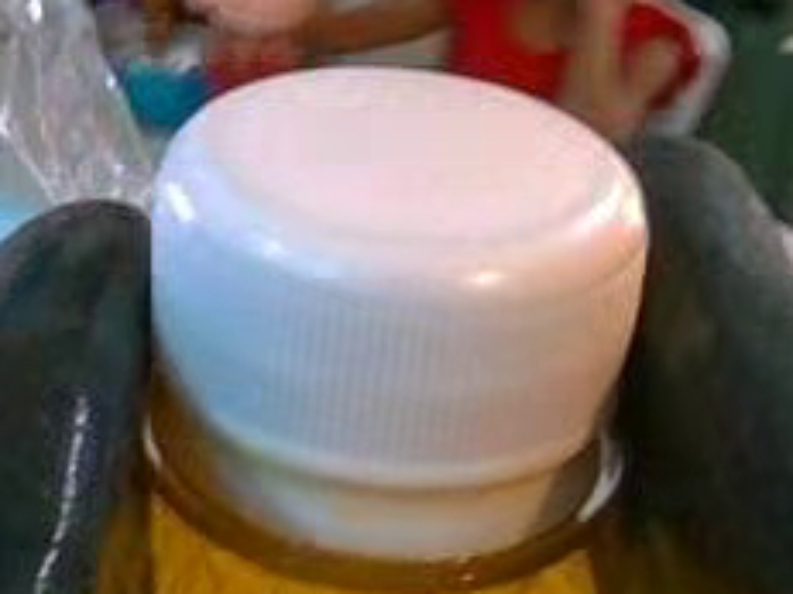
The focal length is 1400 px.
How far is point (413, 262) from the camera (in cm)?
7.1
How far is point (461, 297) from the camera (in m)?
0.07
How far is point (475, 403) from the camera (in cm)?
7.2
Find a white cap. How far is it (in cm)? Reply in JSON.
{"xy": [399, 293], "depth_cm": 7.1}
